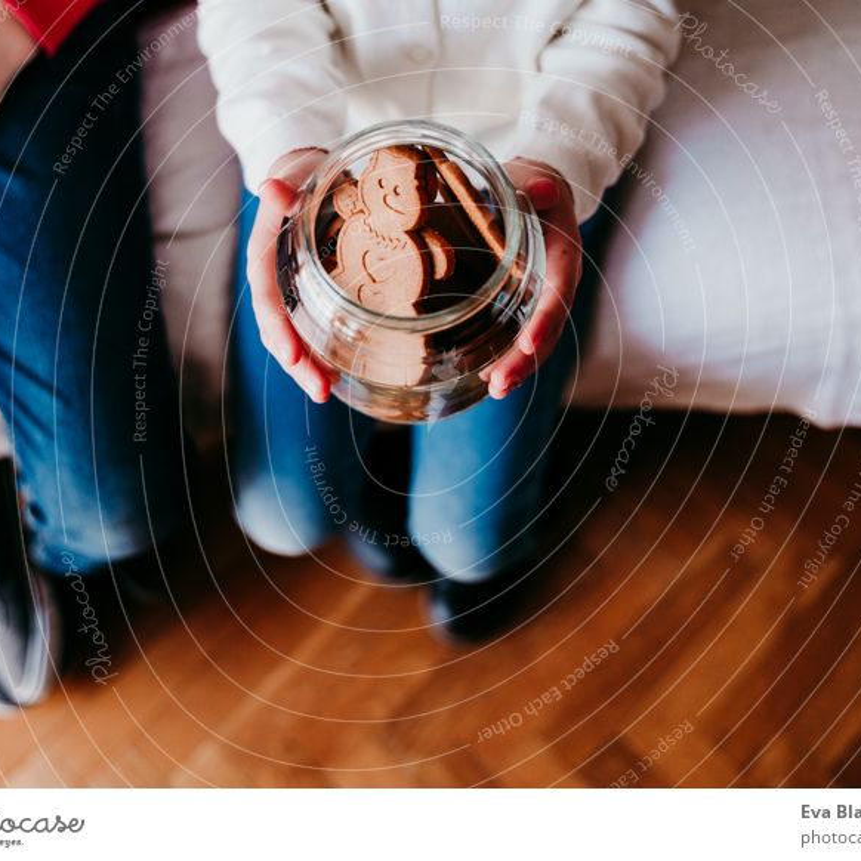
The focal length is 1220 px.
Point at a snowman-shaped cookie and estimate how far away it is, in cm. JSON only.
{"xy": [389, 234], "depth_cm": 64.0}
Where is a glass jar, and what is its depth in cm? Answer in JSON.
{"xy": [444, 318], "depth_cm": 65.3}
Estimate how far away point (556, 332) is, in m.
0.72
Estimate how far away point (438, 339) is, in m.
0.67
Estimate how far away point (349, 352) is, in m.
0.68
